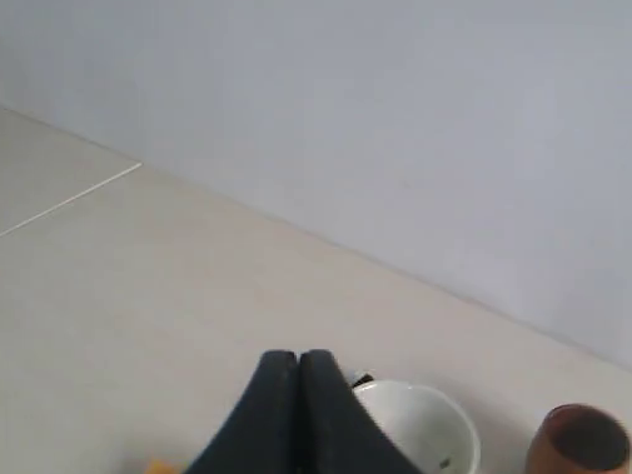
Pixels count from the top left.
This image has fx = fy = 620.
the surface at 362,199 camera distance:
761 millimeters
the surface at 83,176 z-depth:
1001 millimeters
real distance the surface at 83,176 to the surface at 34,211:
109 millimeters
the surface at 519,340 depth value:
700 millimeters
